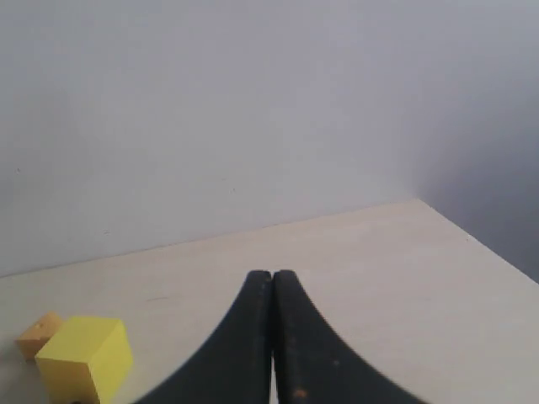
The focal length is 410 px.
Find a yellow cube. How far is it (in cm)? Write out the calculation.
Position in the image: (85, 358)
Endpoints: (35, 360), (131, 360)
Span in the image = 131 − 35 = 96 px
Actual span ≈ 9.4 cm
Depth = focal length × actual span / span in the image = 410 × 9.4 / 96 = 40.1 cm
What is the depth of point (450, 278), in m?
0.546
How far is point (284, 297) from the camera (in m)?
0.098
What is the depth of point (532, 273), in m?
0.920
